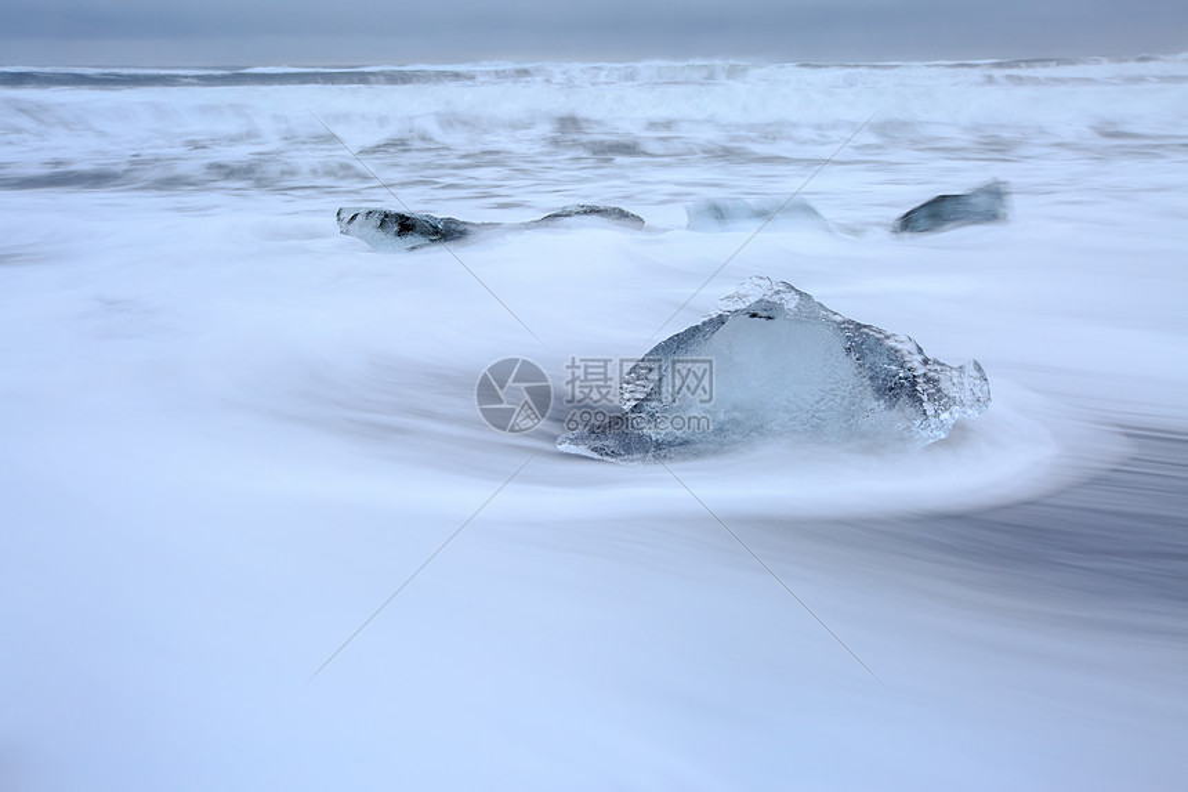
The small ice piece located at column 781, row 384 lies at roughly 218 cm from the camera.
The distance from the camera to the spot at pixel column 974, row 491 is 210 cm.
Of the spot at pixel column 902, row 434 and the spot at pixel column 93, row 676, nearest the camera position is the spot at pixel column 93, row 676.
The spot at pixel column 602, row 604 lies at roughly 181 cm from the camera.
